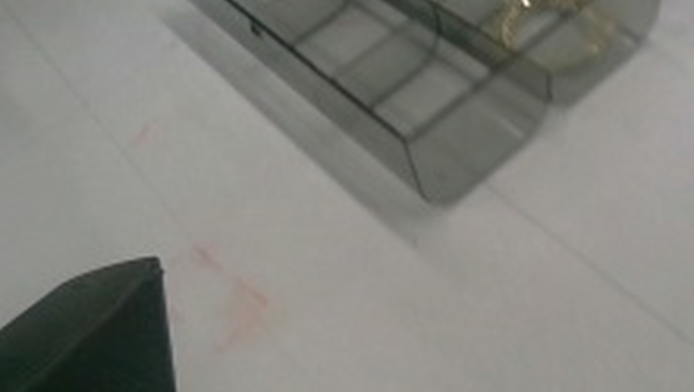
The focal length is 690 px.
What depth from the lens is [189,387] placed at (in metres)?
0.229

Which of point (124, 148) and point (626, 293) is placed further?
point (124, 148)

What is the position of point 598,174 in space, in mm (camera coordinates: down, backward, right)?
(-8, -231, 88)

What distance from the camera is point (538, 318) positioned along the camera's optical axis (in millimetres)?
206

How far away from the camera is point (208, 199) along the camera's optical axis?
276 millimetres

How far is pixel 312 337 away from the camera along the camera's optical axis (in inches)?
8.90

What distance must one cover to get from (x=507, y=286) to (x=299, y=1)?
160 millimetres

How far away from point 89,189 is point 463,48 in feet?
0.540

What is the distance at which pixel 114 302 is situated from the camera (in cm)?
8.1

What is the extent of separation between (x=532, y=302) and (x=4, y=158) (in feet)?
0.800

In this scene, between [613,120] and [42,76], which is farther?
[42,76]

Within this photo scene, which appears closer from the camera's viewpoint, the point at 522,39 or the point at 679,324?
the point at 679,324

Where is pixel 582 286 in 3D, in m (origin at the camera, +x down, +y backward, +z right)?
(0.029, -0.208, 0.075)

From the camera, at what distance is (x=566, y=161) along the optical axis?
0.781ft

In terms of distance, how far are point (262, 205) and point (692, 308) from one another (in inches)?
6.17

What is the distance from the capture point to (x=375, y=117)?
214 mm

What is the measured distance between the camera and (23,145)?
327 mm

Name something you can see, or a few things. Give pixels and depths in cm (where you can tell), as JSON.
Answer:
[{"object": "ring", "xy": [541, 7]}, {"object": "box", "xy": [425, 42], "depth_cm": 27.7}]
